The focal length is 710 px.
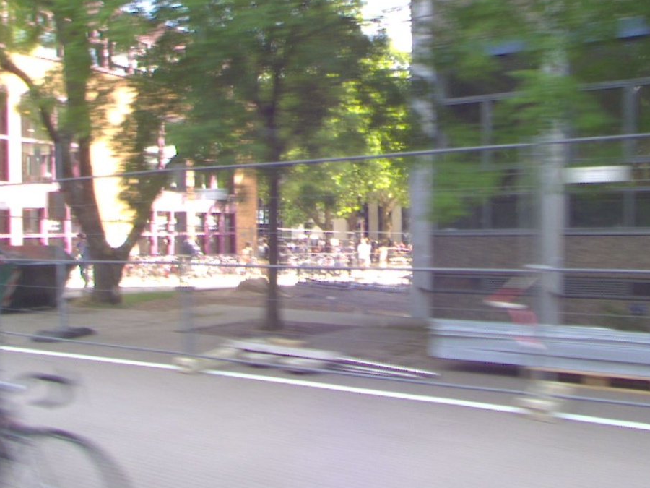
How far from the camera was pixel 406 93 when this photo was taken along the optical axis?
23.9ft

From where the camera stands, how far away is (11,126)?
99.7 feet

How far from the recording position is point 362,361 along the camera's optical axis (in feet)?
24.3

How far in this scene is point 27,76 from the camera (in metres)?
8.54

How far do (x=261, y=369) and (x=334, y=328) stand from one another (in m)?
3.40

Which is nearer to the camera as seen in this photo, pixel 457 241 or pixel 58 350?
pixel 58 350

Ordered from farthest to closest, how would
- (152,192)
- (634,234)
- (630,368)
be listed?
(634,234) > (152,192) > (630,368)

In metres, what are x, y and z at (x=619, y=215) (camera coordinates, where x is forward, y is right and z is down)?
(12.97, 5.41, -0.50)

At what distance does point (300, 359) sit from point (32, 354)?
3428 mm

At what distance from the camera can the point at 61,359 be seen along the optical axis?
807cm

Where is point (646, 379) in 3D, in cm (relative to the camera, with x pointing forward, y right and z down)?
(588, 268, 108)

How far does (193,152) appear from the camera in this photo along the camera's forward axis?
7.13 metres

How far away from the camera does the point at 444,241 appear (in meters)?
14.7

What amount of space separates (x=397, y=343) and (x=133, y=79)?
444cm

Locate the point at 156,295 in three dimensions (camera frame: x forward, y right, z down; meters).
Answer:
(19.98, -4.74, 1.40)

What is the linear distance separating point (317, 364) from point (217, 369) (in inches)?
40.2

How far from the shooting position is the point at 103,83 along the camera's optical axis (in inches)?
376

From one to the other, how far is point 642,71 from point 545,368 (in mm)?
2782

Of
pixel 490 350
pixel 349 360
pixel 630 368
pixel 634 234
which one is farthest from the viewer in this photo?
pixel 634 234

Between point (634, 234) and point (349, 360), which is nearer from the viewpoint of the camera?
point (349, 360)

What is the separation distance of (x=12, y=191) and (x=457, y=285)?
74.5 ft

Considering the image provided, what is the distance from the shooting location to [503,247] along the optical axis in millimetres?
14047

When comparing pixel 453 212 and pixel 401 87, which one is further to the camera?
pixel 401 87
